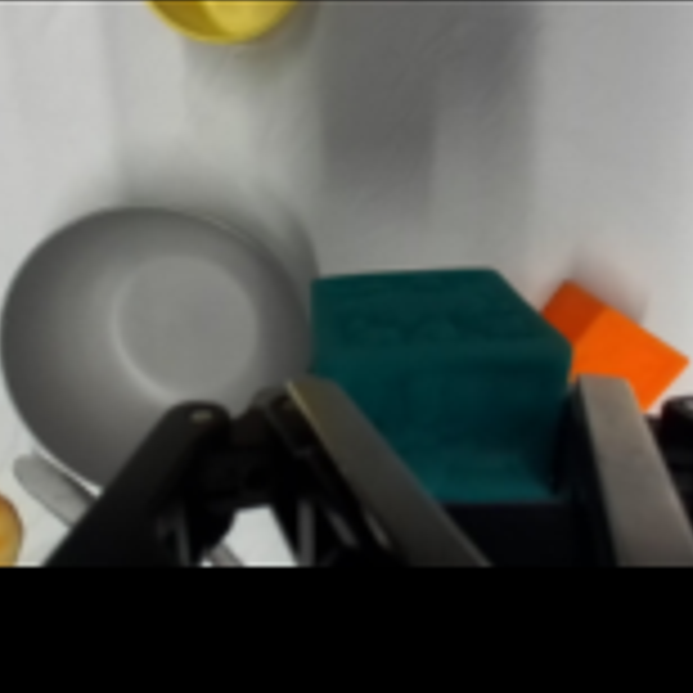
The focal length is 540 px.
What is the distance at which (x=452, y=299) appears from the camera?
0.14 metres

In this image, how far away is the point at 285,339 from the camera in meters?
0.34

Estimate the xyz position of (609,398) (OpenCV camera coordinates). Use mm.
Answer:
(50, 10, 111)

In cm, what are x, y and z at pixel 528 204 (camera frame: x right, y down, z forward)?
(10.7, -8.4, 32.3)

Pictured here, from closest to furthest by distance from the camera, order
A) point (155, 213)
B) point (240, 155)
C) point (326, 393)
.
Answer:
point (326, 393) → point (155, 213) → point (240, 155)

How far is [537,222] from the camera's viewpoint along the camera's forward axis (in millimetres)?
326

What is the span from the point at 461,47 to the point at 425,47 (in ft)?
0.07

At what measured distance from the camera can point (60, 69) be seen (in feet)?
0.95

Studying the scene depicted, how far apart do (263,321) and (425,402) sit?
229 mm

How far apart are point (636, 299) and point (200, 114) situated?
0.28 metres

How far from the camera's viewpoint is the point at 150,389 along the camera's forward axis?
1.167 ft

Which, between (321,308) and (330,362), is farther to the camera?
(321,308)

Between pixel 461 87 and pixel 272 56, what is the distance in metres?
0.11

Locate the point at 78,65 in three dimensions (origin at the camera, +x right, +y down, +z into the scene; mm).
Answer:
(-154, -162, 288)

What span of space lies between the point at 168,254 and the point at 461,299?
0.759ft

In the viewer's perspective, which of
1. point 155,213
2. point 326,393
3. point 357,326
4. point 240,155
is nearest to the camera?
point 326,393

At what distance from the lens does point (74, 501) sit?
383 millimetres

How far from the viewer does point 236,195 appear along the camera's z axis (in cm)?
31.6

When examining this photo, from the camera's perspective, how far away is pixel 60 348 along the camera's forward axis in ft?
1.05

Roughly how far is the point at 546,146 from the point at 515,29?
6.6cm

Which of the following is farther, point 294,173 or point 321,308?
point 294,173

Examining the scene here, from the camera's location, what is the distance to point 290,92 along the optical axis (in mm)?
296

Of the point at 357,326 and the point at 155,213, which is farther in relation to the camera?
the point at 155,213
